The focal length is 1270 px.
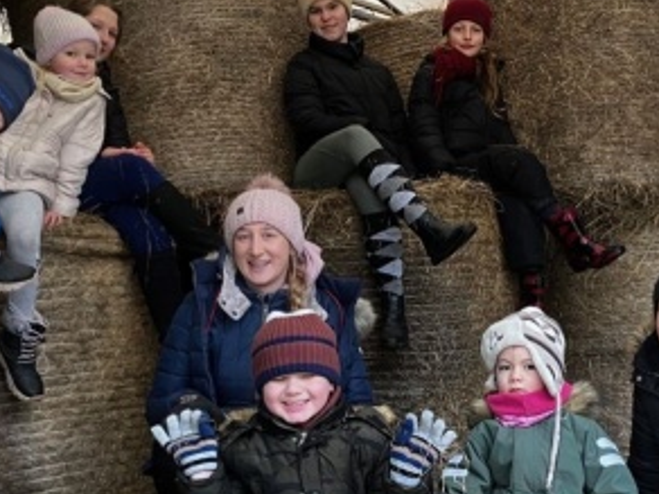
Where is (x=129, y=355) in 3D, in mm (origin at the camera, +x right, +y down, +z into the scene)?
(-577, 316, 3744)

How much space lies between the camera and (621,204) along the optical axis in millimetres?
4794

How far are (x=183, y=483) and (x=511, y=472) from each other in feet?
2.61

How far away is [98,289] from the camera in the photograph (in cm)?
367

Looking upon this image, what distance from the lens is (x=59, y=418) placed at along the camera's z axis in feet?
11.6

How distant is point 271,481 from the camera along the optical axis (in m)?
2.82

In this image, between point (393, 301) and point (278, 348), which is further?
point (393, 301)

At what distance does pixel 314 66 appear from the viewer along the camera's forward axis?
15.8 feet

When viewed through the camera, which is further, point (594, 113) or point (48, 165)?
point (594, 113)

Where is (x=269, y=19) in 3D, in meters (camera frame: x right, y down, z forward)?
(-0.23, -0.89, 5.06)

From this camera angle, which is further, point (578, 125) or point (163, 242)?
point (578, 125)

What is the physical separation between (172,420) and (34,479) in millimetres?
962

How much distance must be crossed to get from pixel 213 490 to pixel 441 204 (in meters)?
1.75

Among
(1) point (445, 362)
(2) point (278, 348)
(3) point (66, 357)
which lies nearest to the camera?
(2) point (278, 348)

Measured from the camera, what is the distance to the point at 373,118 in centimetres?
484

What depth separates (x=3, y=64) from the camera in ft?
9.10

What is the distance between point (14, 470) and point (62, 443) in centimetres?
14

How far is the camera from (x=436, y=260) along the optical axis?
13.3 feet

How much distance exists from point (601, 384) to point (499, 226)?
74 cm

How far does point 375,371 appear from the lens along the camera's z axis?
4.25 metres

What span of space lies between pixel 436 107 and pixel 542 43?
1.90 feet

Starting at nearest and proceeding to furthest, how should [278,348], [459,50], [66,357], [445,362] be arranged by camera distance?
[278,348]
[66,357]
[445,362]
[459,50]

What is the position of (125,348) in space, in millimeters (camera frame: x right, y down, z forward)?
(-588, 295, 3732)
